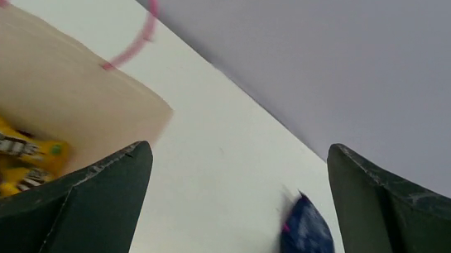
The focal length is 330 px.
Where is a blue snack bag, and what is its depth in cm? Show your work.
Position in the image: (306, 240)
Edges: (280, 250), (334, 250)
Apparent size = 334 - 280 = 54 px
Actual size: about 12.3 cm
Depth = focal length * actual size / apparent size = 330 * 12.3 / 54 = 75.2 cm
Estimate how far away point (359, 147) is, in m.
0.888
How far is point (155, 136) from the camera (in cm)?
25.9
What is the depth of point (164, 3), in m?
0.624
